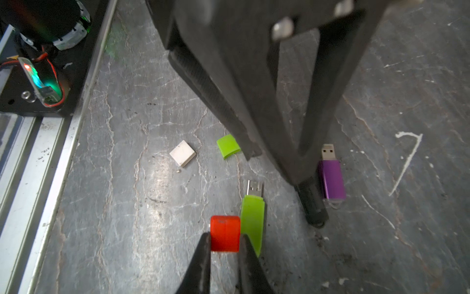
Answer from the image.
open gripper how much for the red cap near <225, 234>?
~0.017 m
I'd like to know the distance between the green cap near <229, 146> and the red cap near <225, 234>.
~0.075 m
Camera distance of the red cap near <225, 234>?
~0.091 m
